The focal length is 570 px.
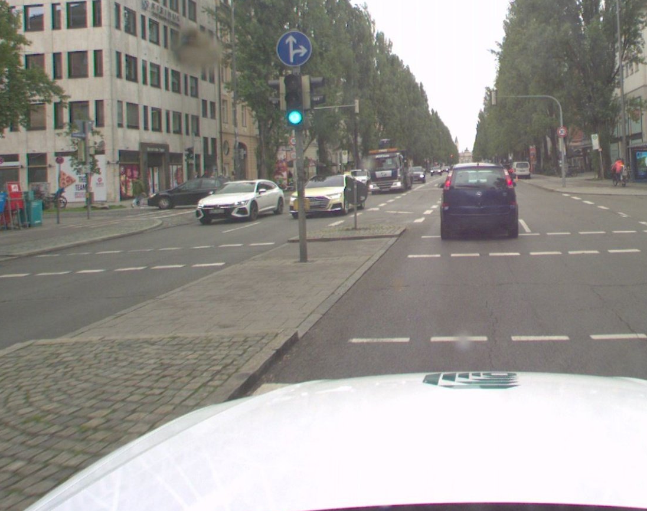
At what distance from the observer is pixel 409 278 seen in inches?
322

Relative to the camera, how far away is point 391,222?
54.1 ft

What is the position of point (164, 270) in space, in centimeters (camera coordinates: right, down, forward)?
(-255, 17, 1098)

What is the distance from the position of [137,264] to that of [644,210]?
14.4 m

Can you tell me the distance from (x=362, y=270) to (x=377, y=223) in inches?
309

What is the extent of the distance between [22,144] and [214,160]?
52.8 ft

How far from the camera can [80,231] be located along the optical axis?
68.8ft

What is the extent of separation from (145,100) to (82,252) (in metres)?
32.6

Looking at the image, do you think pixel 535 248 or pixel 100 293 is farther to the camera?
pixel 535 248

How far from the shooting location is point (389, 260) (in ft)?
32.4

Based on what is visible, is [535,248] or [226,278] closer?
[226,278]

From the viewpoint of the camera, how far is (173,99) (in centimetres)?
4876

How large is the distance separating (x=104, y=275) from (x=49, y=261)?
345 centimetres

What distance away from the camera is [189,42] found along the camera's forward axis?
51.8 m

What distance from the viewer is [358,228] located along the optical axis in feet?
47.8

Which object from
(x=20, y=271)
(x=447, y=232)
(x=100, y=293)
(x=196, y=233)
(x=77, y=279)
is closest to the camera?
(x=100, y=293)

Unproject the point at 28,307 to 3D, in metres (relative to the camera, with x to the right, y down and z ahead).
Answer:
(-3.55, 0.54, 8.59)

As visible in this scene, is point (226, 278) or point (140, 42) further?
point (140, 42)

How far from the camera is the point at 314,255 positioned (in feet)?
34.5

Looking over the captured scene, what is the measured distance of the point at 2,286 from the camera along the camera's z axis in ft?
35.1

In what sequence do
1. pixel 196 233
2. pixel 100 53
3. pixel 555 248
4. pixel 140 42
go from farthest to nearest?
pixel 140 42 > pixel 100 53 > pixel 196 233 > pixel 555 248

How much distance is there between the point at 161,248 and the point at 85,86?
31043 millimetres

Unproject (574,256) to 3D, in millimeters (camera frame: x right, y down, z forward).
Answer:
(4258, 78, 9184)
